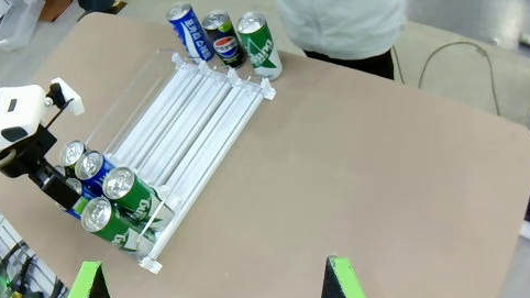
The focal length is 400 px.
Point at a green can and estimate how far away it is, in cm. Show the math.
Location: (122, 186)
Edges: (127, 211), (148, 186)
Size in pixels = √((148 − 127)² + (211 − 186)²) = 33 px
True size ≈ 4.9 cm
Distance = focal length × true size ÷ size in pixels = 400 × 4.9 ÷ 33 = 59.4 cm
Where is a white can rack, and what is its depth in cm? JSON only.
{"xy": [184, 110], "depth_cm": 76.5}
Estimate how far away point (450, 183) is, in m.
0.522
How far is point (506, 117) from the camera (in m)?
1.397
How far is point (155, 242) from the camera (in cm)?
62.7
